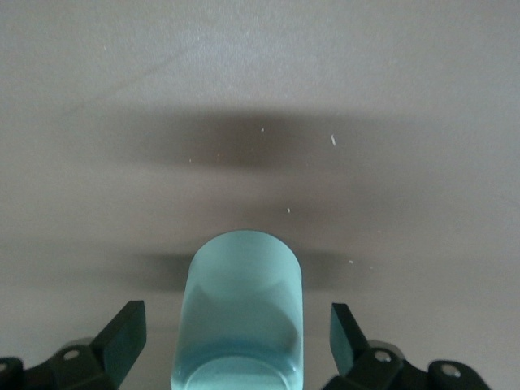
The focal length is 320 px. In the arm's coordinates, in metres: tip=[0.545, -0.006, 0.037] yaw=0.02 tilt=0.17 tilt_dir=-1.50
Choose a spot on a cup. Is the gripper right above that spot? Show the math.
Cup: pixel (240, 300)
Where the gripper would land: (244, 270)
Offset right in the image ≈ 0.001 m
Offset up in the image ≈ 0.018 m (as if seen from straight overhead; perspective puts the point's pixel below the landing spot)
Image right, in the arm's axes = (cos(yaw), sin(yaw)) = (cos(0.02), sin(0.02)) = (1.000, 0.020)
Image up, in the arm's axes = (-sin(yaw), cos(yaw)) = (-0.020, 1.000)
Move = offset right × image right + offset up × image up = 0.001 × (1.000, 0.020) + 0.018 × (-0.020, 1.000) = (0.001, 0.018) m
Target = tip + move = (0.545, -0.006) + (0.001, 0.018) = (0.546, 0.012) m
Length of the move = √(0.001² + 0.018²) = 0.018 m
Lined up (within 0.02 m)? 0.018 < 0.02, so yes
